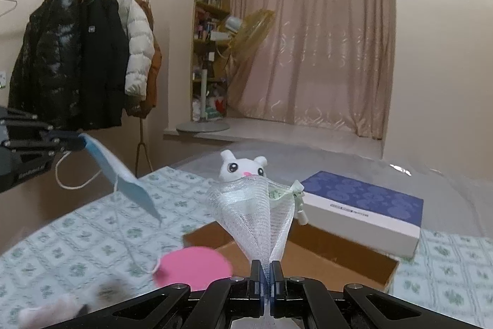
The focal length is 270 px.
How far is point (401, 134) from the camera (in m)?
1.208
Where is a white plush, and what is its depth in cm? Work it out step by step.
Location: (234, 168)
Opposite edges: (222, 165), (263, 169)
Span in pixels = √((263 - 222)² + (169 - 165)²) = 41 px
True span ≈ 10.8 cm
Distance = focal length · true span / span in pixels = 270 · 10.8 / 41 = 71.1 cm
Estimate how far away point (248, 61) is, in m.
2.103
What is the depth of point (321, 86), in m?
1.969
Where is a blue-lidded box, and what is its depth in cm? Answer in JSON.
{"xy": [374, 216], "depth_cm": 58.0}
